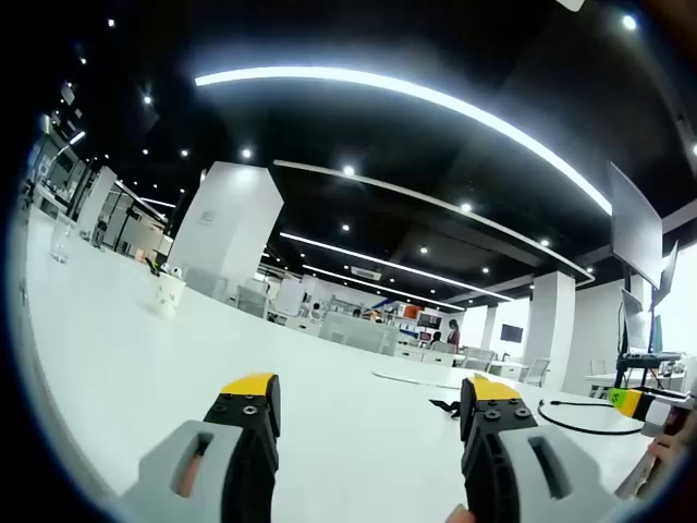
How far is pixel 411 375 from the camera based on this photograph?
680 mm

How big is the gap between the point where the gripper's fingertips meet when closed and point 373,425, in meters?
0.189

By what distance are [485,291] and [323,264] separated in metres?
4.247

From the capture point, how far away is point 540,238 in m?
3.177

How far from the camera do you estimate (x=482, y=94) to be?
148.2 centimetres

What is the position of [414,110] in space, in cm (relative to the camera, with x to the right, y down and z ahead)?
(51.4, -166.9, 199.3)

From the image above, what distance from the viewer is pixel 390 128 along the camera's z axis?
91.47 inches

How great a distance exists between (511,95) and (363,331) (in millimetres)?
2390

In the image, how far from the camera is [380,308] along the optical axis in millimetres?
5588

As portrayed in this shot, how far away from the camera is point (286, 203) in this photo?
14.674 ft

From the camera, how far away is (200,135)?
2649 mm

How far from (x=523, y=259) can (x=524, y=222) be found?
117.0 cm

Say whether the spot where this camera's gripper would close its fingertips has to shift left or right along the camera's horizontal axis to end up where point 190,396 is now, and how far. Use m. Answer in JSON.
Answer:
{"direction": "left", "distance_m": 0.169}

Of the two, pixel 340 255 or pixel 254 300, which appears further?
pixel 340 255

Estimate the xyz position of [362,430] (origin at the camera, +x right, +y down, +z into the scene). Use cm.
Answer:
(-0.5, 18.9, 21.7)

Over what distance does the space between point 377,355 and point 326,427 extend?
2.922 ft

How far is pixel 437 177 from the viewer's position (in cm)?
287.9

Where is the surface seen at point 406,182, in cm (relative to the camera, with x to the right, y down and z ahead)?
(59.4, -124.1, 316.8)

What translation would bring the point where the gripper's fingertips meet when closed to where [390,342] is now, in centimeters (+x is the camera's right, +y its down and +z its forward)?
(14.1, 37.9, 113.4)

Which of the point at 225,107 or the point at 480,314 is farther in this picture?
the point at 480,314

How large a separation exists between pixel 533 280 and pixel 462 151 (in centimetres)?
394.5

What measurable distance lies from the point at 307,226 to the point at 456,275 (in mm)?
3911

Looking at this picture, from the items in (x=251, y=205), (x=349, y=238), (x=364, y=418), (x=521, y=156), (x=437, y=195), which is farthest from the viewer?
(x=349, y=238)

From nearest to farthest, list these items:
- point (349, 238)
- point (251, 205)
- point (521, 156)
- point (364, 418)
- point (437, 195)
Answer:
point (364, 418) < point (521, 156) < point (251, 205) < point (437, 195) < point (349, 238)

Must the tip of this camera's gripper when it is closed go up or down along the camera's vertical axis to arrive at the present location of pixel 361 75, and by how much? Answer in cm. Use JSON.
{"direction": "up", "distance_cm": 151.7}

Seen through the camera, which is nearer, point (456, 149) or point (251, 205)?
point (456, 149)

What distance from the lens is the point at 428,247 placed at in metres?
4.856
